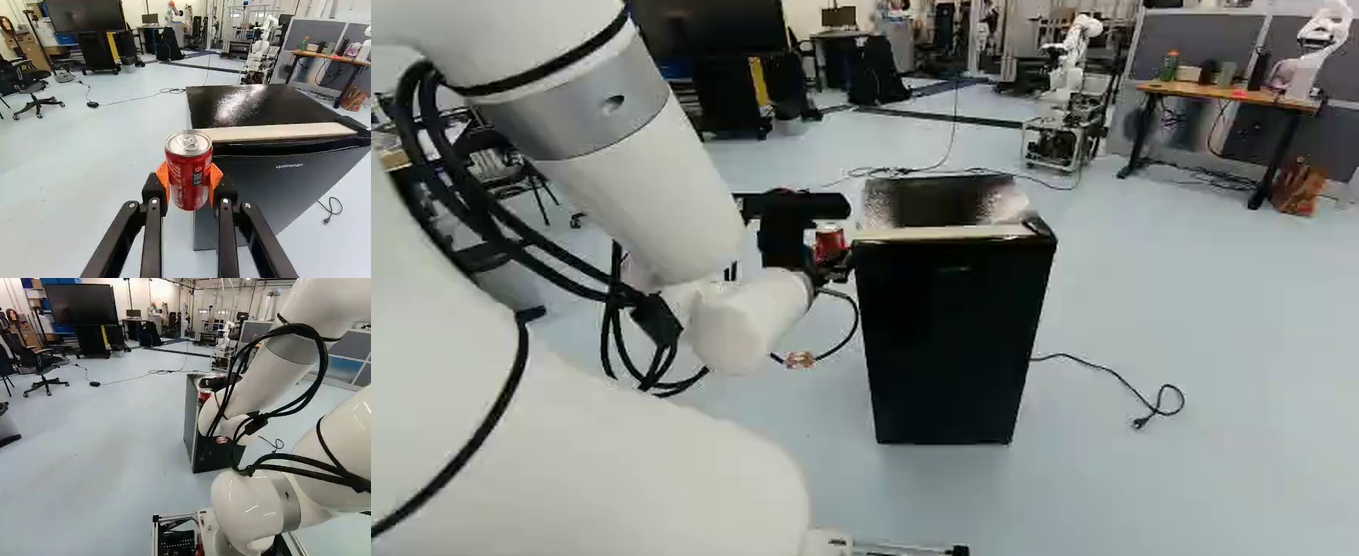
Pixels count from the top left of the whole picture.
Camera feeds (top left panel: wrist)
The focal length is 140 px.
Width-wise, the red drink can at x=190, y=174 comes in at 52 mm.
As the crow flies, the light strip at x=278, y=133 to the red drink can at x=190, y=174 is 303 mm.
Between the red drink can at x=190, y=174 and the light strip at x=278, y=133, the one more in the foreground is the red drink can.
